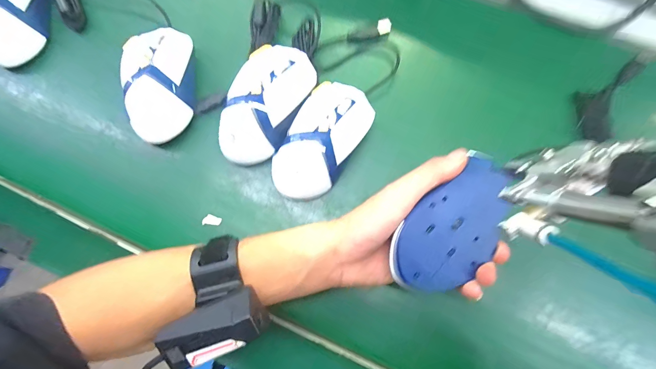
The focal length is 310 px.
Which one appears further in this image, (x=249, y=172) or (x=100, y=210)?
(x=100, y=210)

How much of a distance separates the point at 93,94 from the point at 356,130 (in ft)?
0.98

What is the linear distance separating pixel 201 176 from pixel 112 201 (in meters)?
0.11

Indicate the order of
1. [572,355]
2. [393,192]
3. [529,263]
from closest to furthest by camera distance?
[393,192], [572,355], [529,263]

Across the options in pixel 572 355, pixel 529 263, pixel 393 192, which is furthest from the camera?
pixel 529 263

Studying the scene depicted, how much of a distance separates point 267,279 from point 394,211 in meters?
0.11

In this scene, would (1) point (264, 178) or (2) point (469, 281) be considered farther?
(1) point (264, 178)

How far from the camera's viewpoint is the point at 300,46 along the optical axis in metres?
0.35

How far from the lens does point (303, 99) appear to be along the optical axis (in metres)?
0.30

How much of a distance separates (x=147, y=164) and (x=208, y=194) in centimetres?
7.9

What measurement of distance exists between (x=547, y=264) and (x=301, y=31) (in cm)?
35.7

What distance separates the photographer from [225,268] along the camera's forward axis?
0.24m

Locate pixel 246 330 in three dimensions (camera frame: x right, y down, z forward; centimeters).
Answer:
(-5.1, 9.2, 19.7)

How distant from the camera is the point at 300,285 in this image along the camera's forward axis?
249 mm

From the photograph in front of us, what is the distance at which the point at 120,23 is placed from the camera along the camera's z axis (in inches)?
14.65

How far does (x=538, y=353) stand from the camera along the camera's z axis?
0.28 metres

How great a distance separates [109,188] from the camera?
0.34m

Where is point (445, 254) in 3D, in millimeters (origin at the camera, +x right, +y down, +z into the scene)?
(89, 53, 237)

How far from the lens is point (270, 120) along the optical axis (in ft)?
0.94

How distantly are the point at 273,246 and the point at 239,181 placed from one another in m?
0.10

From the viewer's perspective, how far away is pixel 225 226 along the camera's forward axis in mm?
310

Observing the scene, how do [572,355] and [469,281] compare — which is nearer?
[469,281]

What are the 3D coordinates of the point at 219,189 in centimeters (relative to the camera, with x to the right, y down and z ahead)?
(-10.9, 0.5, 31.5)
